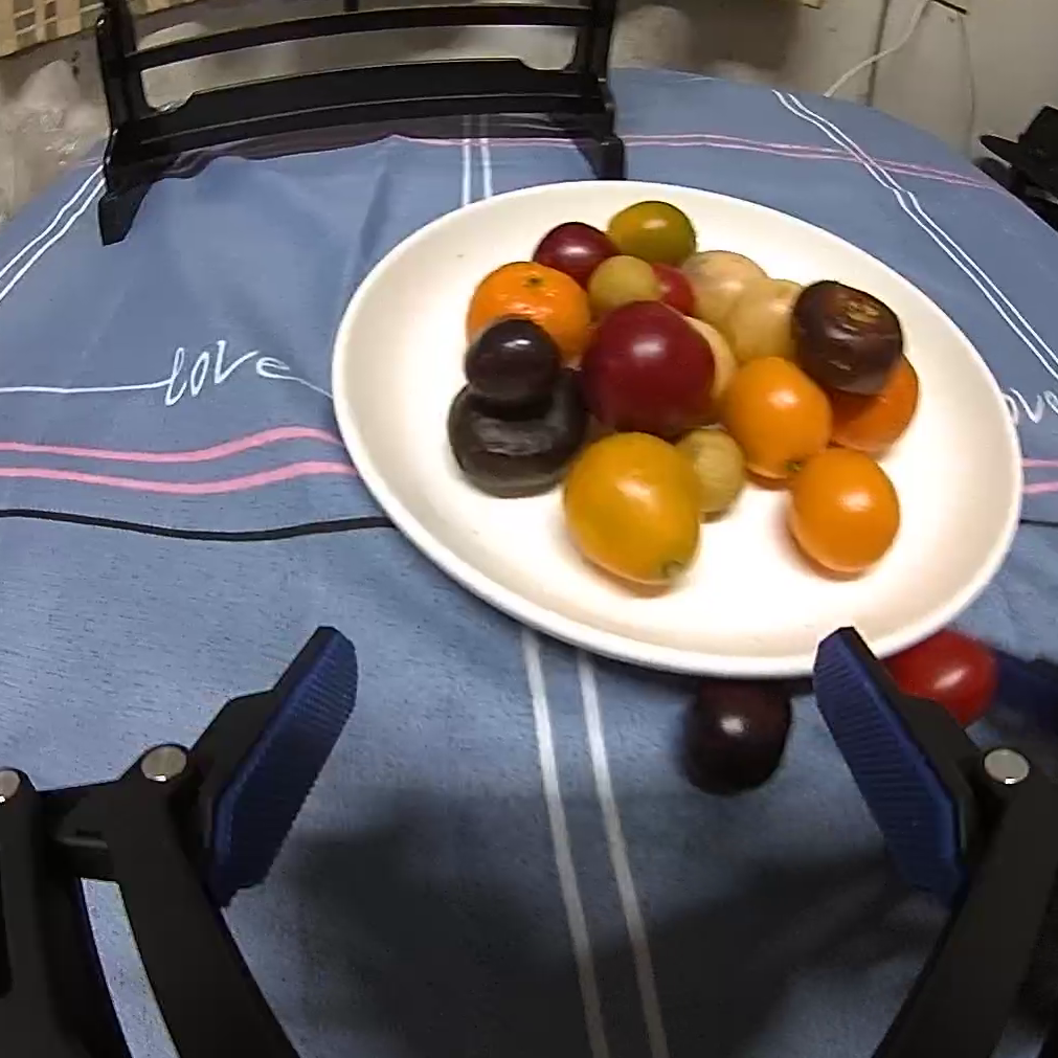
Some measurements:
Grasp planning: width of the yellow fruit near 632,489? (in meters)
0.036 meters.
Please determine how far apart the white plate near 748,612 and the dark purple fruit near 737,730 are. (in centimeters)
4.6 centimeters.
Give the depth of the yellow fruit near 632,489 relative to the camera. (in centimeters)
16.5 centimeters.
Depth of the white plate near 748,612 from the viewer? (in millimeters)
179 millimeters.
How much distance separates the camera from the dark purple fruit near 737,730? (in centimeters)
14.0 centimeters.
